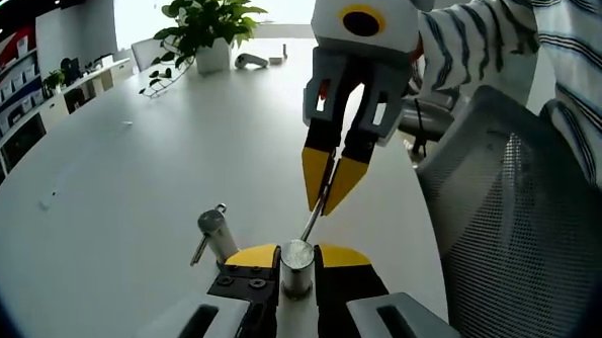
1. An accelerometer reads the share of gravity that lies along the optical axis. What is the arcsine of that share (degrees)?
40°
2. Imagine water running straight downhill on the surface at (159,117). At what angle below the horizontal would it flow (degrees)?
0°
